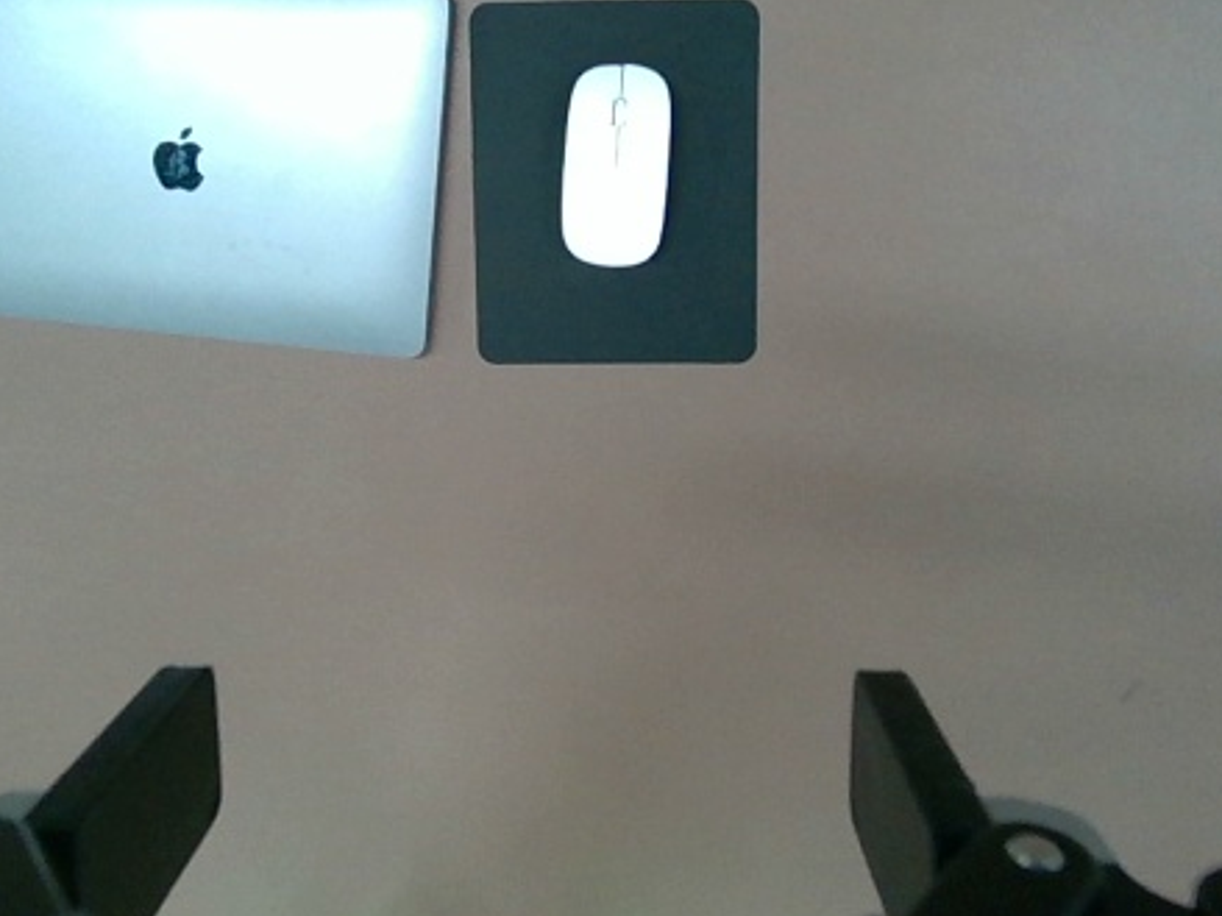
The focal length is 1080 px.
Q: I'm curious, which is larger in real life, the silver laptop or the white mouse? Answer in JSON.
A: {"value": "silver laptop"}
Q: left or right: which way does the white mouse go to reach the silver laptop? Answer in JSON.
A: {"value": "left"}
